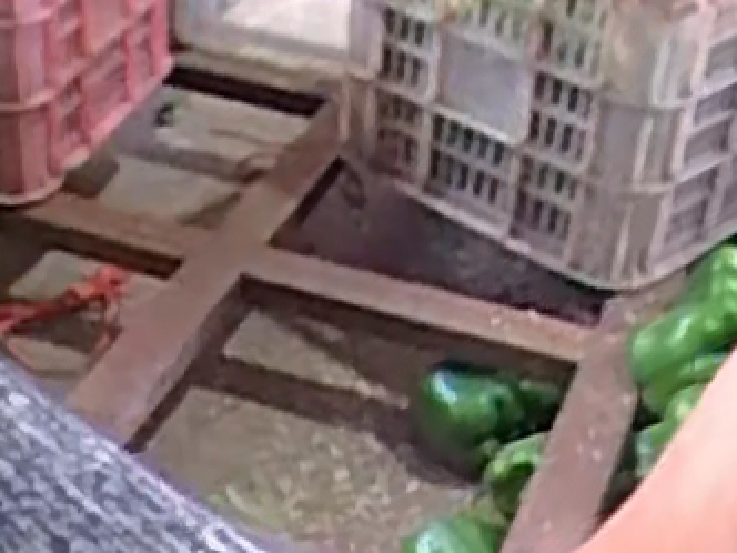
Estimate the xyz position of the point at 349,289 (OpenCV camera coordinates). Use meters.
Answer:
(-0.016, 0.011, 1.286)

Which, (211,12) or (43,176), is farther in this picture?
(211,12)

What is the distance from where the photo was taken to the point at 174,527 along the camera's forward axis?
0.442 m

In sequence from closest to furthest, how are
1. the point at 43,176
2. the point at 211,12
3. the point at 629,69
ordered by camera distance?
the point at 629,69 < the point at 43,176 < the point at 211,12

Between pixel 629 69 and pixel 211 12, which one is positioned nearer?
pixel 629 69

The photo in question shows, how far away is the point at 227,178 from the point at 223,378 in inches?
14.08

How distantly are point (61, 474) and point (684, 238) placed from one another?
0.974 m

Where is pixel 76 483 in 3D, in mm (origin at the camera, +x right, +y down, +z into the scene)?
(-83, 59, 434)

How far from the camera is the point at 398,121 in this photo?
1404mm

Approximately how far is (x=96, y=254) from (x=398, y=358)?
0.292 meters

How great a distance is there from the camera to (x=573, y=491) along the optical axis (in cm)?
107.7

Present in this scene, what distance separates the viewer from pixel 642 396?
118.2cm

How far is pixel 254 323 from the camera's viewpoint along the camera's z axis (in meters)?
1.350

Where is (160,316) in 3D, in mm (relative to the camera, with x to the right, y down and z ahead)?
(-166, 32, 1226)

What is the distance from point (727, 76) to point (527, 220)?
19.8cm

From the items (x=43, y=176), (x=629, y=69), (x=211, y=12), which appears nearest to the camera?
(x=629, y=69)

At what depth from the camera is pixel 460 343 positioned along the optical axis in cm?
126.7

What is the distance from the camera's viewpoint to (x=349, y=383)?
4.446ft

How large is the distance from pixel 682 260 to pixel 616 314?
99 mm

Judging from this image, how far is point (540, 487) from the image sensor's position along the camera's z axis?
42.28 inches

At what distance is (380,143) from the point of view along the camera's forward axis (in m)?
1.497

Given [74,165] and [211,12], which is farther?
[211,12]

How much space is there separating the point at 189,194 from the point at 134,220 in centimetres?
14.1
